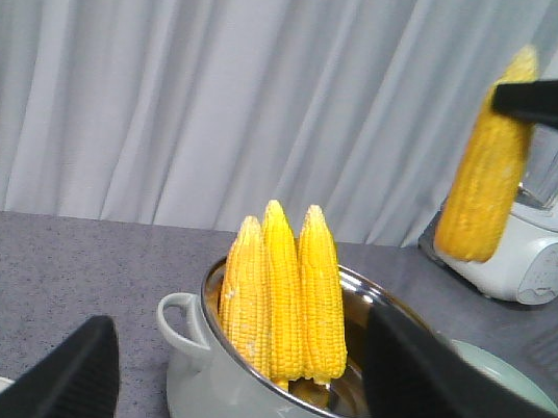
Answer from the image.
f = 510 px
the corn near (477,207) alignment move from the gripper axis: 5.9 in to the right; 1.6 in down.
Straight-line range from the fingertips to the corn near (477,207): 9.9 in.
